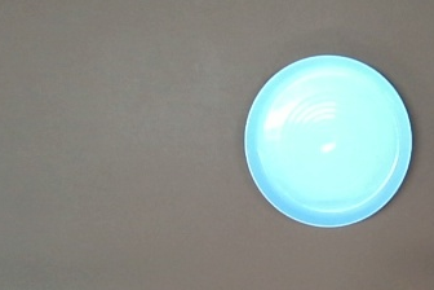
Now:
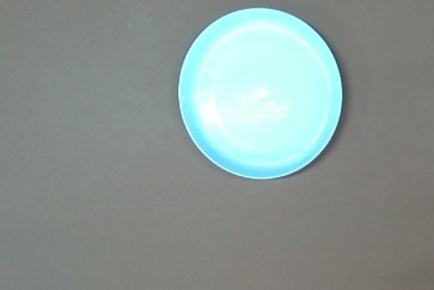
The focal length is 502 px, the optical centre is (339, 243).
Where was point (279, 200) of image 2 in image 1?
[340, 245]
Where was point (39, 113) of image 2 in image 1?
[106, 148]
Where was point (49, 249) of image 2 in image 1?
[110, 280]
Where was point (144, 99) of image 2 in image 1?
[209, 138]
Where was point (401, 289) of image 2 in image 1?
out of view
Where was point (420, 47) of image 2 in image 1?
out of view
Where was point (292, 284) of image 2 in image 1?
out of view
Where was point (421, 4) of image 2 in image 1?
out of view
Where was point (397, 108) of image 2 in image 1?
out of view
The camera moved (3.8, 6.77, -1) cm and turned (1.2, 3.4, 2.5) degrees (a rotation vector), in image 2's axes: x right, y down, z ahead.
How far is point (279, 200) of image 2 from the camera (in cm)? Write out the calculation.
Match in image 1: (340, 245)
Lens distortion: small
Corrected for the turn = (340, 245) rotated by (-1.2, -3.4, -2.5) degrees = (310, 256)
Shift in y = 256 - 200 = 56 px
Pixels from centre = 256 - 243 = 13 px
Depth = (focal length * move down - pixels from centre * move ahead) / shift = (502 * 6.77 - 13 * (-1)) / 56 = (3398.54 - (-13)) / 56 = 3411.54 / 56 = 60.9 cm
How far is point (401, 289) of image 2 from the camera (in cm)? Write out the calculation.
Match in image 1: out of view, so can't triangulate
Estimated depth ≈ 61.8 cm
